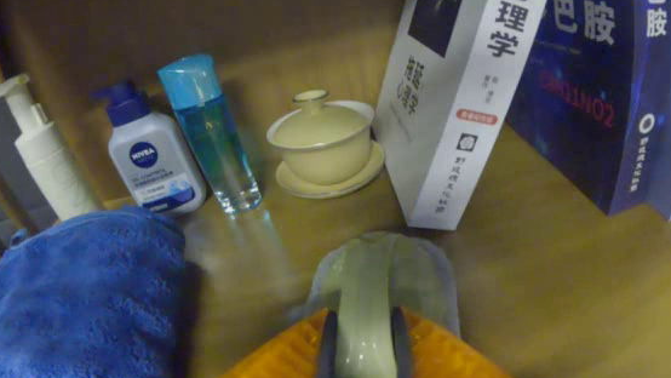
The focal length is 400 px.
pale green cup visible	yes
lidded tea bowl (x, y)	323,139
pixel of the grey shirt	not in this picture
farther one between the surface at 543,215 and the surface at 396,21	the surface at 396,21
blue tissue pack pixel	can't see any blue tissue pack
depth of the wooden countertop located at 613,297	16.3 cm
